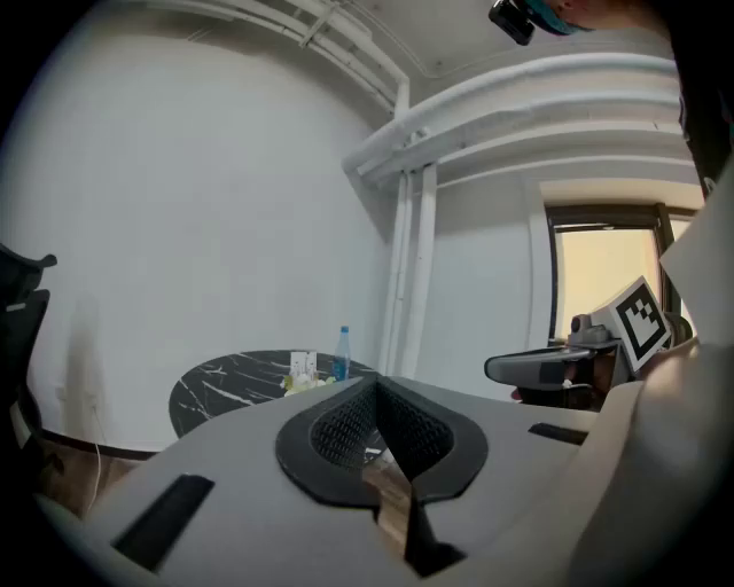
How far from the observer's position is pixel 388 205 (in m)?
1.440

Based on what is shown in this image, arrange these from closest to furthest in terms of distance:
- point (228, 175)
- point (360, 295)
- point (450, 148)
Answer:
1. point (228, 175)
2. point (450, 148)
3. point (360, 295)

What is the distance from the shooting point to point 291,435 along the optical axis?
46 millimetres

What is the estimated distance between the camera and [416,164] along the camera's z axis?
3.125 feet

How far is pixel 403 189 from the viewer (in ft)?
3.541

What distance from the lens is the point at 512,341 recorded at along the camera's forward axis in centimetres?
70.8

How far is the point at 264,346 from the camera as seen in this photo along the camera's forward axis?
32.84 inches

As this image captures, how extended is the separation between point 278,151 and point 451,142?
39.73 inches

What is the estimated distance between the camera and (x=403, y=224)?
3.445ft

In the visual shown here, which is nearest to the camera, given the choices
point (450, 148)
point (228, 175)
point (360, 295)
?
point (228, 175)

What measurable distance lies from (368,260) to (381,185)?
2.251 feet

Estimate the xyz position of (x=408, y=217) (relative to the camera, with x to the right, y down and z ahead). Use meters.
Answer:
(0.245, -0.476, 1.024)

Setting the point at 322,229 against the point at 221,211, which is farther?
the point at 322,229

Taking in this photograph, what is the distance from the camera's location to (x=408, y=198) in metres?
1.039

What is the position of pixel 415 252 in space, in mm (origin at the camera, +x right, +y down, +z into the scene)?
(279, -244, 1019)

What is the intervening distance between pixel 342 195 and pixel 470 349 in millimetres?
1285

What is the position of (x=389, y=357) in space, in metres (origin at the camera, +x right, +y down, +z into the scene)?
(0.118, 0.387, 1.001)

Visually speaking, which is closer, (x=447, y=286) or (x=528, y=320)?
(x=528, y=320)

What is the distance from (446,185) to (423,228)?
0.495 meters

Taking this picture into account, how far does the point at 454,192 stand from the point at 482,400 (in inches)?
52.28

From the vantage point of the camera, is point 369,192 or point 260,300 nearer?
point 260,300

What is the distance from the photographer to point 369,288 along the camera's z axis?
1.325 metres

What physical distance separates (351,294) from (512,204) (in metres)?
1.158
